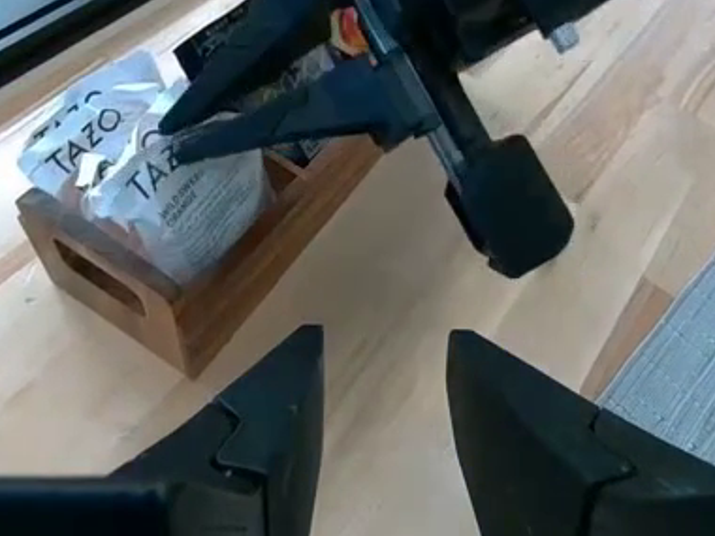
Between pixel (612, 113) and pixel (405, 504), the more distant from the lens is pixel (612, 113).
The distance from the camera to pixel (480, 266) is 29.9 centimetres.
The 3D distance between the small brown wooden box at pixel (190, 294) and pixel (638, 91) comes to 31.4 centimetres.
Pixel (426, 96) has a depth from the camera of 18.7 centimetres.
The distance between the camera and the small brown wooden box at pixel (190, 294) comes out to 22.0 centimetres.
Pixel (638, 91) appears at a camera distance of 38.5 centimetres.
